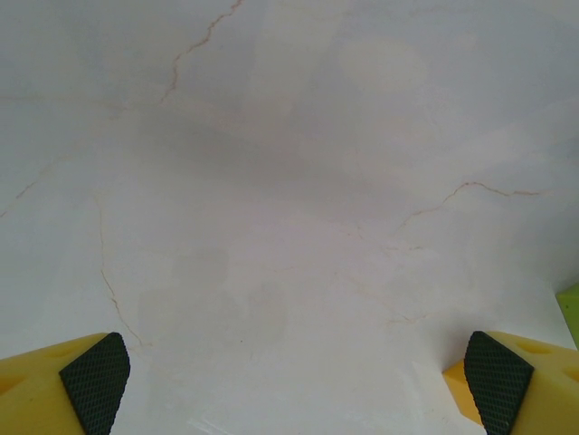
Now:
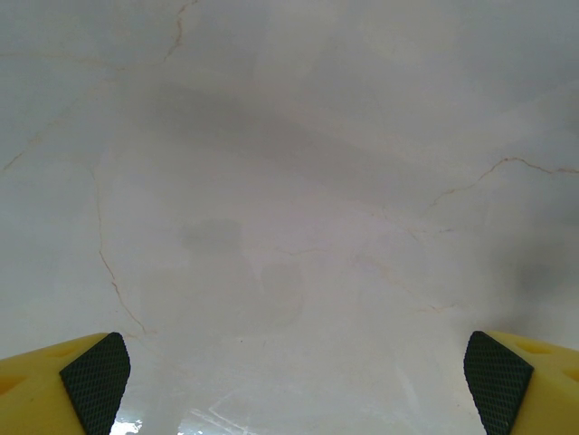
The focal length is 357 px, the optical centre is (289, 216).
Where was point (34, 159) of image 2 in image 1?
[44, 189]
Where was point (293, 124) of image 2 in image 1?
[276, 155]
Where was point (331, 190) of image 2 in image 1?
[311, 213]
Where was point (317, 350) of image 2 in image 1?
[301, 359]
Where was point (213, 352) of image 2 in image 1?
[205, 362]
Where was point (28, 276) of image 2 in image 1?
[35, 294]
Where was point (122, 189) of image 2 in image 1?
[123, 214]
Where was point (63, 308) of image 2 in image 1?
[67, 323]
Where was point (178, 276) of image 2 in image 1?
[173, 293]
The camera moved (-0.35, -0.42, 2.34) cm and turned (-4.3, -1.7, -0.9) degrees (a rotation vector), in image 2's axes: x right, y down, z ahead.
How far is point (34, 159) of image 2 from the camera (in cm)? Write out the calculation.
In image 1: (44, 189)
Lens distortion: small
Without the rotation = (44, 189) rotated by (4.3, 1.7, 0.9) degrees = (58, 159)
Parallax in x = 58 - 34 = 24 px
Pixels from centre = 58 - 289 = -231 px
Depth = (focal length × move right - pixels from centre × move ahead) / parallax = (357 × (-0.35) - (-231) × 2.34) / 24 = (-124.95 - (-540.54)) / 24 = 415.59 / 24 = 17.3 cm
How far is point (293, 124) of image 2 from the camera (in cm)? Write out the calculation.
In image 1: (276, 155)
Lens distortion: small
Without the rotation = (276, 155) rotated by (4.3, 1.7, 0.9) degrees = (288, 127)
Parallax in x = 288 - 293 = -5 px, too small to triangulate
Depth ≈ 20.6 cm
